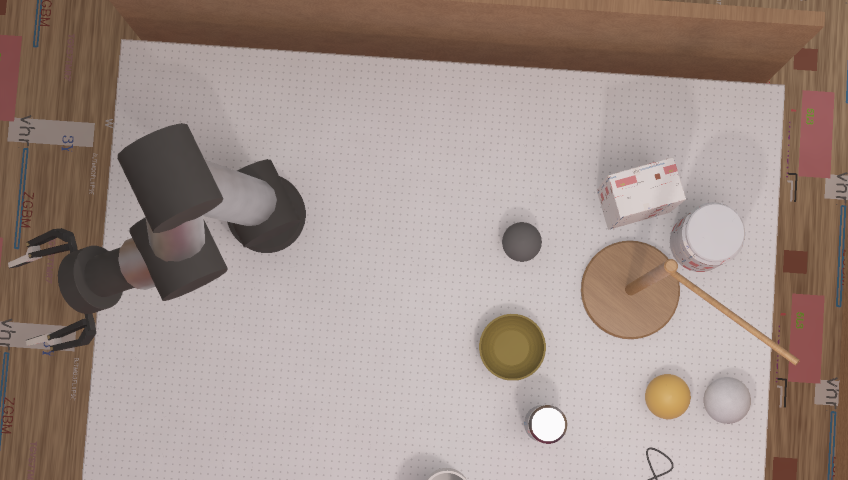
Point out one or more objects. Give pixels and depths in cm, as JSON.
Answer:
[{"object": "bowl", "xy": [512, 347], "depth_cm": 248.8}, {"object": "can", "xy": [545, 424], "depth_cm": 234.8}]

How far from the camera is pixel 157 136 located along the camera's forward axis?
6.167ft

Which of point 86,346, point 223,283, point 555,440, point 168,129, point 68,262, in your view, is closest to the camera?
point 168,129

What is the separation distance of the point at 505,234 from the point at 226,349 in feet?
1.435

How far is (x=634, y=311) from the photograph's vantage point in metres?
2.482

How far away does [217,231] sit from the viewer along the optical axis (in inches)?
98.83

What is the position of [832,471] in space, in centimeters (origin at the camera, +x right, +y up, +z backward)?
(75.2, -42.6, -316.5)

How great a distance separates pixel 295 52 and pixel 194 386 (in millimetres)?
511

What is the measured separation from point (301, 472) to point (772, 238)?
2.505 ft

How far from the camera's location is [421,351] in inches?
98.11

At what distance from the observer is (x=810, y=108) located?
3230mm

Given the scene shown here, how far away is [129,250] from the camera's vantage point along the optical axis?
2.068 metres

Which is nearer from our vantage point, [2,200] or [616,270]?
[616,270]

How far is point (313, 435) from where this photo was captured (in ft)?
8.140

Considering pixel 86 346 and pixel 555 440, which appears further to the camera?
pixel 86 346

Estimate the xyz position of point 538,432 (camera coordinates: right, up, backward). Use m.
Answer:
(0.156, -0.263, -2.347)

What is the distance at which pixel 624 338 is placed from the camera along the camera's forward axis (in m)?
2.481

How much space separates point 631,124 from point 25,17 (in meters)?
1.312
